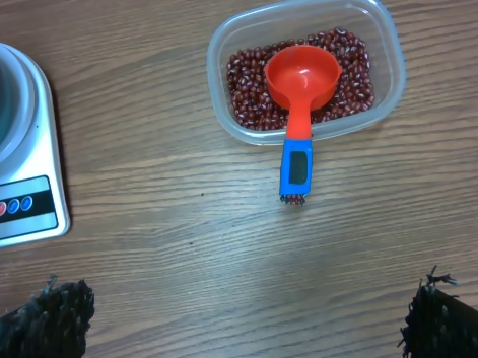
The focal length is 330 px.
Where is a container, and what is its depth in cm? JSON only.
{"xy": [284, 20], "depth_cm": 29.1}
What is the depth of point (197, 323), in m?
0.33
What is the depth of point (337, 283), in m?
0.32
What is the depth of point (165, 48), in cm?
36.1
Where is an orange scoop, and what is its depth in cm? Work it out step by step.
Location: (302, 69)
Opposite edges: (266, 74), (325, 104)
Size in the image = √((325 - 266)² + (104 - 74)²) = 66 px
Physical size ≈ 6.0 cm
Distance = focal length × physical size / size in the image = 330 × 6.0 / 66 = 30.0 cm
